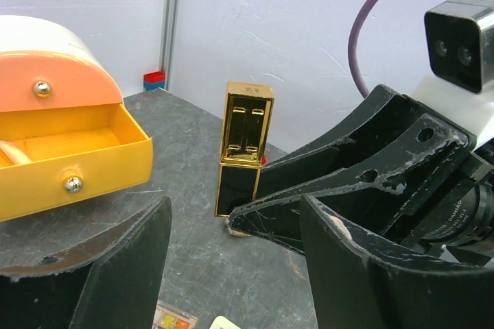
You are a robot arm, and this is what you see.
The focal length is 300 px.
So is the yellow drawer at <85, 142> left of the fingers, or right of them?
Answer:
left
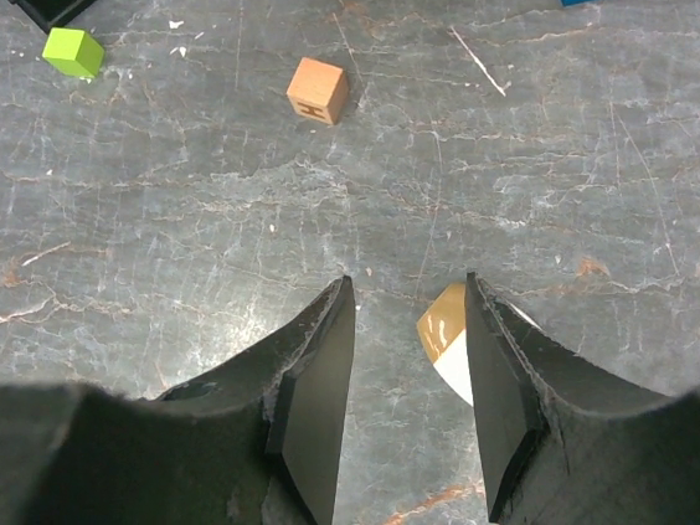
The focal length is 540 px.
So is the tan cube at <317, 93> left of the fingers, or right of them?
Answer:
left
